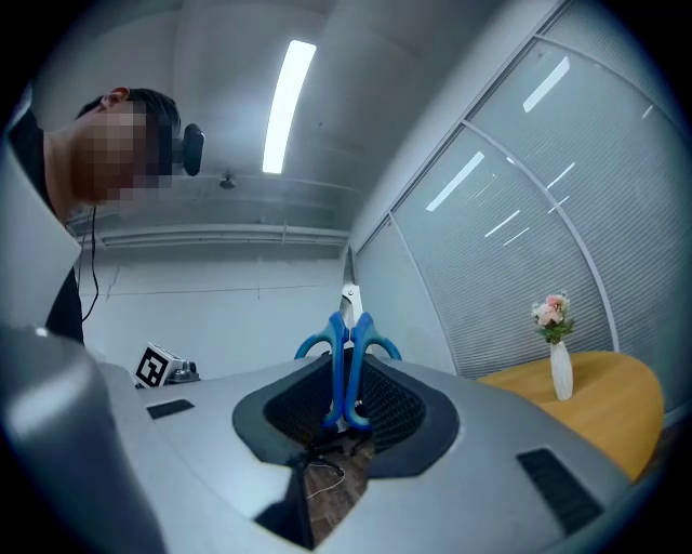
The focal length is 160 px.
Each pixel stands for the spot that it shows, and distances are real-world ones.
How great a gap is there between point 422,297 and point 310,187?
87.83 inches

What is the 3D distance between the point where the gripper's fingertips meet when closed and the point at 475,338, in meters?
1.31

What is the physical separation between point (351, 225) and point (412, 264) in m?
1.27

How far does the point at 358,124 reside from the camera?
171.9 centimetres

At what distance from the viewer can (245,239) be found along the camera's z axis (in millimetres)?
1911

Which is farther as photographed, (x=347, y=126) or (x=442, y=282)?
(x=347, y=126)

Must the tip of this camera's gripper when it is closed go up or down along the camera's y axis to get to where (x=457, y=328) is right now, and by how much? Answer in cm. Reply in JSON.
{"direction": "down", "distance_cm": 35.2}

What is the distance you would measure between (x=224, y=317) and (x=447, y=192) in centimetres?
269.5

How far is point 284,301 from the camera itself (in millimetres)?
2144

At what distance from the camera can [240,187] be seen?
192.6cm

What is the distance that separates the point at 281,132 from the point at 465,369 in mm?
2450

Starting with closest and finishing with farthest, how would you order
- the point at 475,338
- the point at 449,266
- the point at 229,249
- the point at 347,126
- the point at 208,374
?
the point at 475,338 → the point at 449,266 → the point at 208,374 → the point at 347,126 → the point at 229,249

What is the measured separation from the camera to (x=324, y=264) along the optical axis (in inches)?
104.30

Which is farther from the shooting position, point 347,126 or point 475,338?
point 347,126

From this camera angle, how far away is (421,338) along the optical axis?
1.39 m

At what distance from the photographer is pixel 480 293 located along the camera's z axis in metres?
0.93

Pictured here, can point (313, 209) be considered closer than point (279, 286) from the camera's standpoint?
No

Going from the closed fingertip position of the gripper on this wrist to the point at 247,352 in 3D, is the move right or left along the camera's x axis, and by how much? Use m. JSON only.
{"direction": "left", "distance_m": 1.184}

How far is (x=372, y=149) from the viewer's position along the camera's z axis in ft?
6.08

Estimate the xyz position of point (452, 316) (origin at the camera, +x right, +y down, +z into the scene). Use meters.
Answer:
(0.825, 0.319, 1.122)

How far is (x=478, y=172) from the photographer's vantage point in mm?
839

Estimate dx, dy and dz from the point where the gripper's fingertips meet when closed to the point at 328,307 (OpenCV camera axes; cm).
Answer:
(-25.9, 41.4, 221.5)

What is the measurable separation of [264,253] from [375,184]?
6.121 ft

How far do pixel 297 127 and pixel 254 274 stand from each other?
205.3 centimetres

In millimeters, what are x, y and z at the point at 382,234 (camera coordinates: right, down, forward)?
(418, -484, 1855)

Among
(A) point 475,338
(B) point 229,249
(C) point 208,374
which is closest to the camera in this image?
(A) point 475,338

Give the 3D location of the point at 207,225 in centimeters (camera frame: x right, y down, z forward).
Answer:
(-170.0, -60.9, 158.8)
